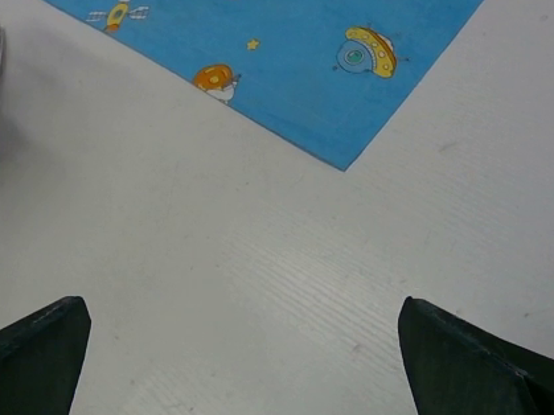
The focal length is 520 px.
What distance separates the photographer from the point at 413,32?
1.311ft

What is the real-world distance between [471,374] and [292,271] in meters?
0.248

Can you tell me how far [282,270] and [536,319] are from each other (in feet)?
0.499

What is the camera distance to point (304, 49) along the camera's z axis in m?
0.420

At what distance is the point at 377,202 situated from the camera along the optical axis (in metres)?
0.352

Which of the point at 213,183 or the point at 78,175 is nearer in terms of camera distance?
the point at 213,183

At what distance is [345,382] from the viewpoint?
0.309m

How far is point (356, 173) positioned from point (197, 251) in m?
0.124

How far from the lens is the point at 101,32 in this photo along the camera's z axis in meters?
0.498

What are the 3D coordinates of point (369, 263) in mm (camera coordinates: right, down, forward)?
(59, 36, 336)

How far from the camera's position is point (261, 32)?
0.441 metres

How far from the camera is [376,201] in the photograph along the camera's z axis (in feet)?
1.156

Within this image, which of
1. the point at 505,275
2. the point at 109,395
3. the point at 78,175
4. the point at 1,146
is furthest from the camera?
the point at 1,146

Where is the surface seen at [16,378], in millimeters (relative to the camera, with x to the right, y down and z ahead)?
(-52, 34, 99)

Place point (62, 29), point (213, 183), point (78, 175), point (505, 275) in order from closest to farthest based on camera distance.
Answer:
point (505, 275) → point (213, 183) → point (78, 175) → point (62, 29)

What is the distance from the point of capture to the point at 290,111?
40.0 cm

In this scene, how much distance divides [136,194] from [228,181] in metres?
0.077

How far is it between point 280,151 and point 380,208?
86 mm

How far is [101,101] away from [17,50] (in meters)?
0.141

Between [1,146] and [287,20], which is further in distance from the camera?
[1,146]

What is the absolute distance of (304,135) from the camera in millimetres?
388

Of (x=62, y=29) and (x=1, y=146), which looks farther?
(x=62, y=29)

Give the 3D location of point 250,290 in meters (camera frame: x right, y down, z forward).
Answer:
(-0.018, 0.056, 0.350)
